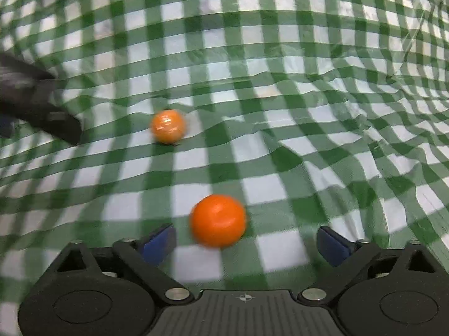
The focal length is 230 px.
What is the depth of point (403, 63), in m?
0.365
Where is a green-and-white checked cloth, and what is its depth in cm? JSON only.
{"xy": [279, 58], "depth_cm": 34.0}
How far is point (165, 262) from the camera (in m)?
0.144
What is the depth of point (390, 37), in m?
0.342
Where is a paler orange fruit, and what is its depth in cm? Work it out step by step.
Pixel: (168, 127)
Endpoints: (153, 135), (185, 119)
Apparent size = sqrt((185 - 153)**2 + (135 - 119)**2) = 36 px
Physical size ~ 4.0 cm
Depth = focal length * physical size / apparent size = 230 * 4.0 / 36 = 25.6 cm
